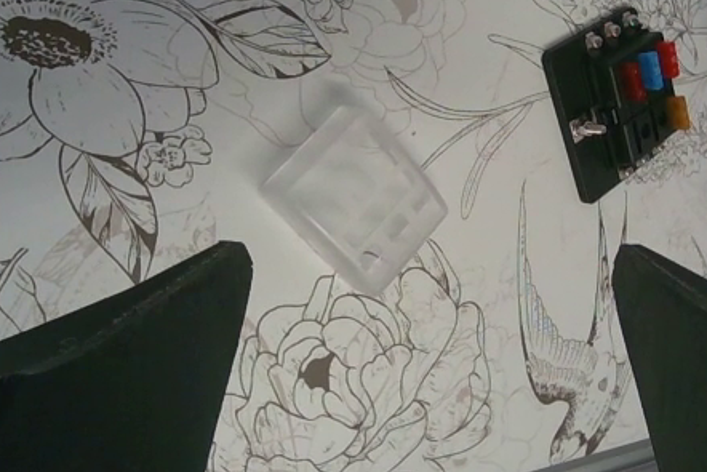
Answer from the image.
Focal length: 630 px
Operator: Distance, please: fingertips to the blue fuse located at (651, 74). Reply in plain English.
Robot: Around 20.8 cm to the blue fuse located at (651, 74).
